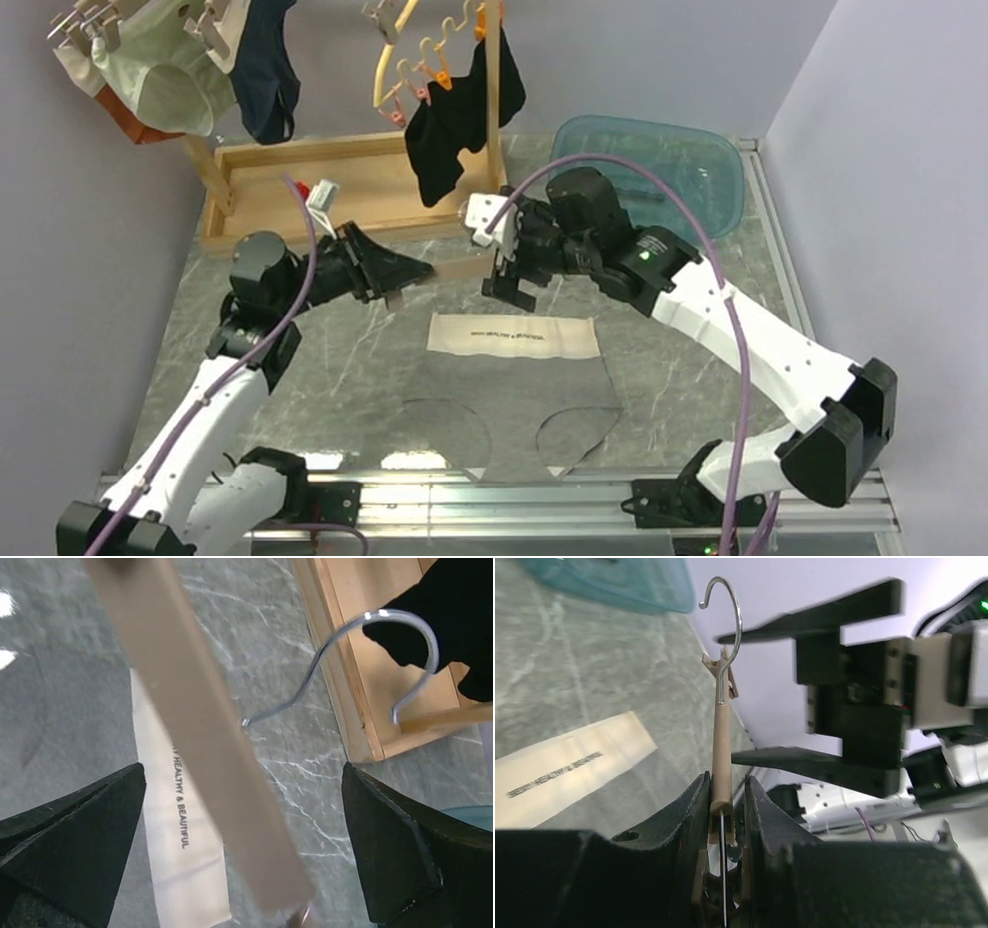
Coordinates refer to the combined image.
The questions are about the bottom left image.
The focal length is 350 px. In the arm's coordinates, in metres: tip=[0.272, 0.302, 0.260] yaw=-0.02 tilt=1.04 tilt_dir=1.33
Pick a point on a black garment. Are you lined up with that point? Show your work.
Black garment: pixel (486, 608)
Going straight down, the gripper lands at: (240, 773)
Error right in the image ≈ 0.223 m
Error up in the image ≈ 0.133 m
Image right, in the arm's axes = (cos(yaw), sin(yaw)) = (cos(-0.02), sin(-0.02)) = (1.000, -0.020)
Image up, in the arm's axes = (-sin(yaw), cos(yaw)) = (0.020, 1.000)
Move = error right × image right + error up × image up = 0.223 × (1.000, -0.020) + 0.133 × (0.020, 1.000) = (0.226, 0.129) m
Target = tip + move = (0.272, 0.302) + (0.226, 0.129) = (0.498, 0.431) m
Length of the move = √(0.226² + 0.129²) = 0.260 m
Lined up (within 0.02 m)? 0.260 ≥ 0.02, so no
